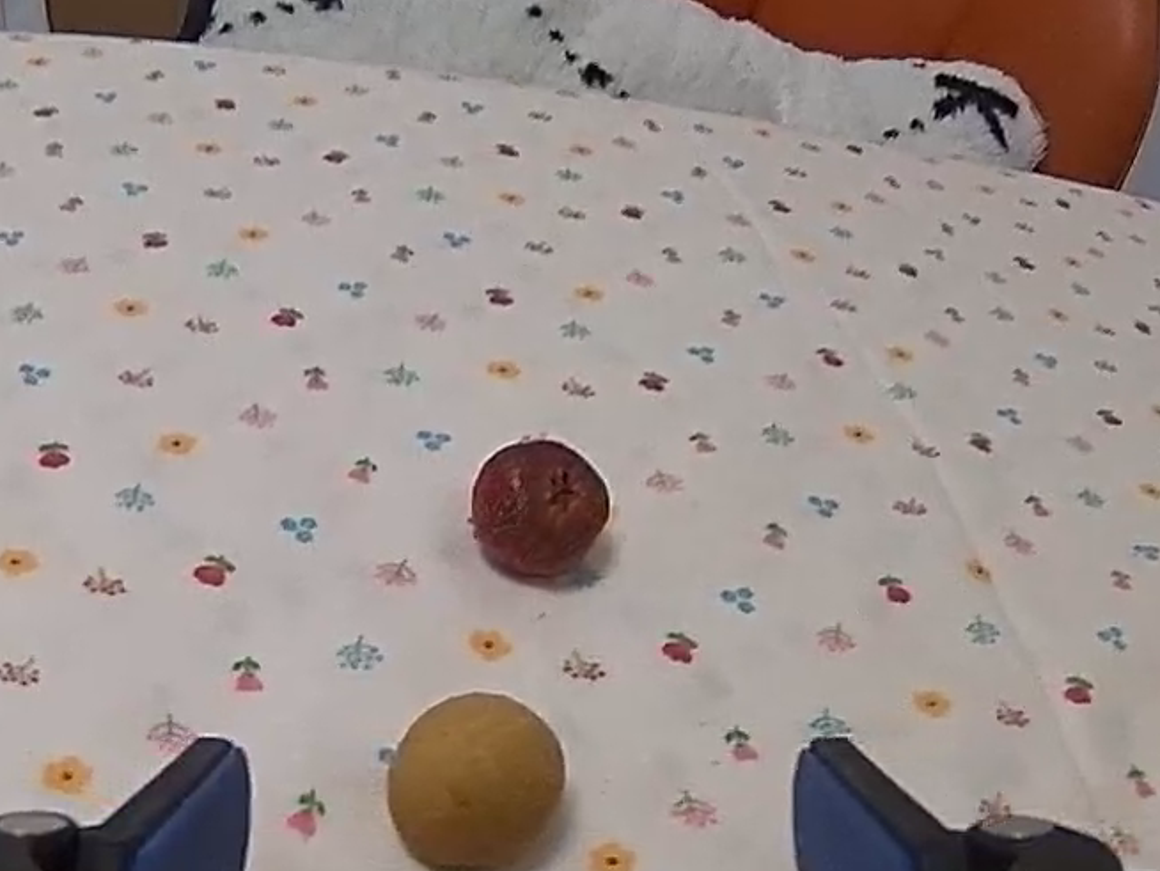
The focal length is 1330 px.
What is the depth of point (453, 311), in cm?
32.8
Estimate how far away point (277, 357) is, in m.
0.30
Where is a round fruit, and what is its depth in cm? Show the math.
Position in the image: (478, 767)
Endpoints: (387, 783), (563, 783)
Span in the image = 563 - 387 = 176 px
True span ~ 2.7 cm
Depth = focal length * true span / span in the image = 1330 * 2.7 / 176 = 20.4 cm
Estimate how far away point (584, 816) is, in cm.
21.6
